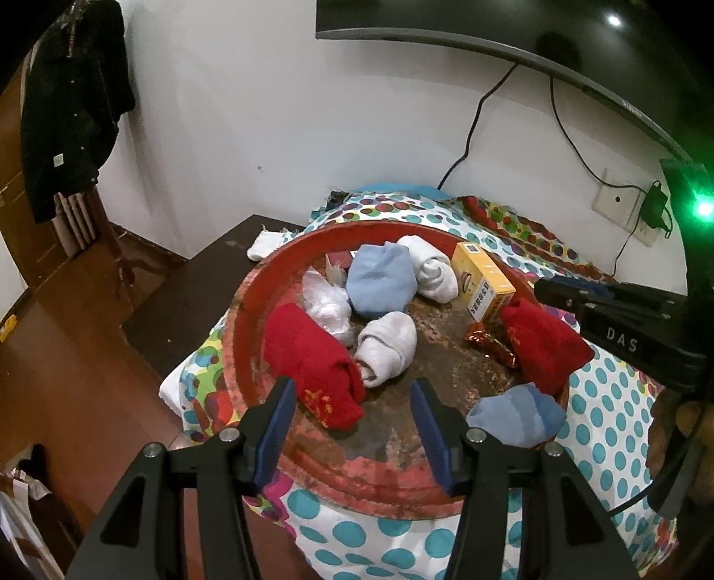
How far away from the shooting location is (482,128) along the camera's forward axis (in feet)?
1.157

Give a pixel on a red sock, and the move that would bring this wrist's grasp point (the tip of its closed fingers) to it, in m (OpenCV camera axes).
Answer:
[313,362], offset (-0.025, 0.001, 0.043)

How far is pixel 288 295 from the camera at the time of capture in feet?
0.971

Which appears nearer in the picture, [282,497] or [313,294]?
[282,497]

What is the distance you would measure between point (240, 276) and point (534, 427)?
556mm

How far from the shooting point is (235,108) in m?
0.521

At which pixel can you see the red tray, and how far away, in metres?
(250,308), 0.249 metres

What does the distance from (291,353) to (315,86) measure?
536mm

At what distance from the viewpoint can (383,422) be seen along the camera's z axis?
20.4 cm

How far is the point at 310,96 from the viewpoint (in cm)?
44.0

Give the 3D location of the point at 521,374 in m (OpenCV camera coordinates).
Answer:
(0.174, 0.070, 0.236)

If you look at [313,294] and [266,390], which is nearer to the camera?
[266,390]

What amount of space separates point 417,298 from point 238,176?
0.655 m

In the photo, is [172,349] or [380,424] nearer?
[380,424]

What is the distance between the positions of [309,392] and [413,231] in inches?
10.10

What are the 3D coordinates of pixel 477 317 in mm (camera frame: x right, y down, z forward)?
(140, 12, 282)

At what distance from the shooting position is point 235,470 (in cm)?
6.4

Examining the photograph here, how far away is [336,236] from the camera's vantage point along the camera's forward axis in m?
0.333

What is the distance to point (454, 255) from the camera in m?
0.307
